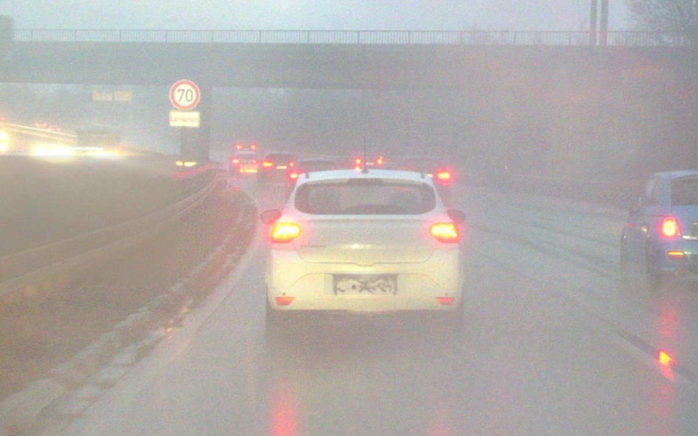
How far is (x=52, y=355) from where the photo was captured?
15266 mm

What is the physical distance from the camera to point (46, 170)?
50.1 meters

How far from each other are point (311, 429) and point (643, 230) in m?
8.27

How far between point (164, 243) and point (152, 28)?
5295 mm

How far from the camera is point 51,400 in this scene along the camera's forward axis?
12606mm

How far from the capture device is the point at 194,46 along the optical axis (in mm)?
50294

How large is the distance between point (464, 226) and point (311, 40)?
34.4 meters

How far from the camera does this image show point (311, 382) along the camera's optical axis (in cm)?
1637

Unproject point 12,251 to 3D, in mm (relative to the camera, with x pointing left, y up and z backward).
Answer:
(2961, -291, -17942)

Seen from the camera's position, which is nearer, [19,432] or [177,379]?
[19,432]

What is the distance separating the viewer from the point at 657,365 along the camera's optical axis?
23.4 metres

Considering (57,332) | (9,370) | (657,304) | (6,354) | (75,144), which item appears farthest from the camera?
(75,144)

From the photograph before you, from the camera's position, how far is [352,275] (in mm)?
16305

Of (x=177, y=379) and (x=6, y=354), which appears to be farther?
(x=177, y=379)

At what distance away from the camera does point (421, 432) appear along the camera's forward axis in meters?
16.3

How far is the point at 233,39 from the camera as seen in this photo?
50.4 metres

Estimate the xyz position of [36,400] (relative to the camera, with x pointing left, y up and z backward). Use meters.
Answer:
(1.92, -1.11, -12.50)

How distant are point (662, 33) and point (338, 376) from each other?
1392 inches

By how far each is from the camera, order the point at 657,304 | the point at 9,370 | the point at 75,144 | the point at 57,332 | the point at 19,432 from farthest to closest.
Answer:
1. the point at 75,144
2. the point at 657,304
3. the point at 57,332
4. the point at 9,370
5. the point at 19,432

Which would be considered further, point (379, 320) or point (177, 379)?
point (177, 379)

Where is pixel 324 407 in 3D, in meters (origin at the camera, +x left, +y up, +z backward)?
(0.20, -1.51, -16.32)

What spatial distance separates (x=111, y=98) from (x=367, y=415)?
3476 cm

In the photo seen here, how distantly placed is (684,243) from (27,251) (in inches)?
320
